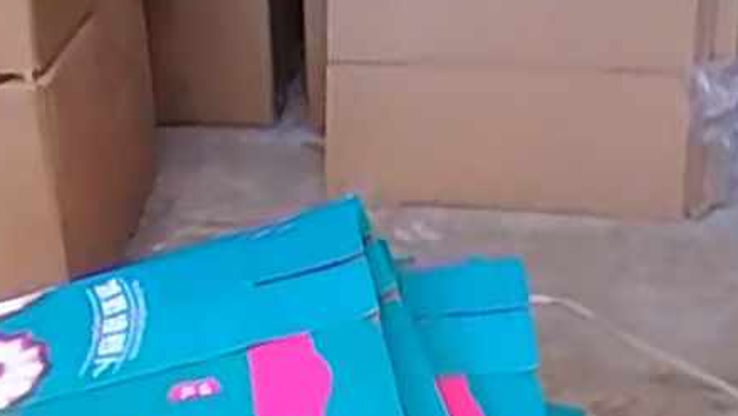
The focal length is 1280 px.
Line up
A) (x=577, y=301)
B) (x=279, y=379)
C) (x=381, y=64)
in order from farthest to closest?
1. (x=381, y=64)
2. (x=577, y=301)
3. (x=279, y=379)

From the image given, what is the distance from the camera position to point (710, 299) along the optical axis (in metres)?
1.46

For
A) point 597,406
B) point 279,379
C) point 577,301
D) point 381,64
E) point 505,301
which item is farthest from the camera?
point 381,64

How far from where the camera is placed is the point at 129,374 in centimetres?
89.4

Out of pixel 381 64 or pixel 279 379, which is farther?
pixel 381 64

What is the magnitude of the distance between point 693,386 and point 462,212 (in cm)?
42.9

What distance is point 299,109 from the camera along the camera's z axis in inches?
72.46

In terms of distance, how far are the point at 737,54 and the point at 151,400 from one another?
0.98 m

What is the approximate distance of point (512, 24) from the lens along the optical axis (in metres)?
1.58

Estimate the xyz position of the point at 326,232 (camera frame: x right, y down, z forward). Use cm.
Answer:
(-3.3, 1.9, 98.2)

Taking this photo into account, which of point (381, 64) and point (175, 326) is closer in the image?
point (175, 326)

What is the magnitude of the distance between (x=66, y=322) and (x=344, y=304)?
0.22m

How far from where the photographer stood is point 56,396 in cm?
89.6

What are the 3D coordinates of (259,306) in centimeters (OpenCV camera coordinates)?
(-8.1, 7.2, 93.9)

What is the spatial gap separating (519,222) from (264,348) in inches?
30.59

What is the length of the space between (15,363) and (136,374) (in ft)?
0.35

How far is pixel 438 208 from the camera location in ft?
5.33

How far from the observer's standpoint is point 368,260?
0.94 metres

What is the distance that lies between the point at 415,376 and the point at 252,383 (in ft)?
0.36

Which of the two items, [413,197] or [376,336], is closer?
[376,336]

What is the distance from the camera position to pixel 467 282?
100.2cm

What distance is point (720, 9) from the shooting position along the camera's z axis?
5.123 feet

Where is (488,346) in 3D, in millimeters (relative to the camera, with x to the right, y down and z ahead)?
(86, 100, 934)
